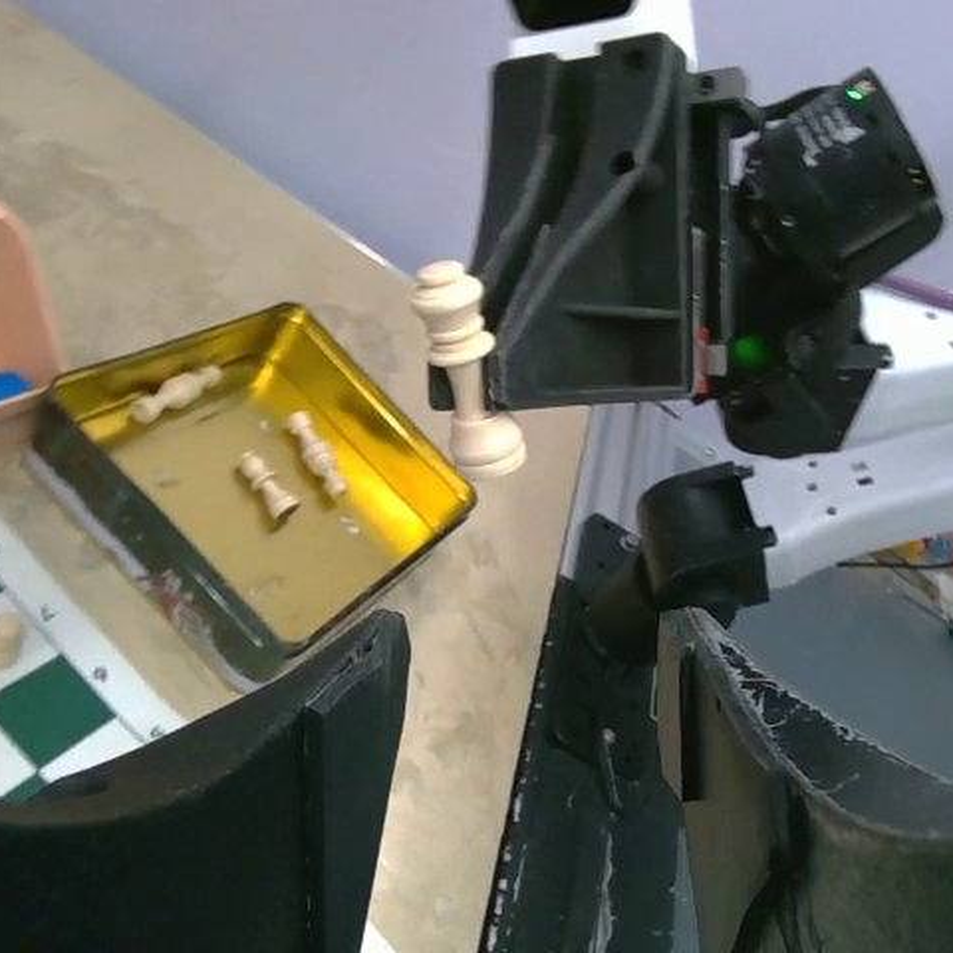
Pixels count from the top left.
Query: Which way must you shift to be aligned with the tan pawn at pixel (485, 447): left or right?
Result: left
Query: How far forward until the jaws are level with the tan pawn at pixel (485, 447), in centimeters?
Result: 5.4
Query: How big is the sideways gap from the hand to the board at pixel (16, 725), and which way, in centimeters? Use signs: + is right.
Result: -22.5
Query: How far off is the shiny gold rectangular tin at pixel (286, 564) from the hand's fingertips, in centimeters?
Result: 35.4
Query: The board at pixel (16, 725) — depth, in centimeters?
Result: 34.4
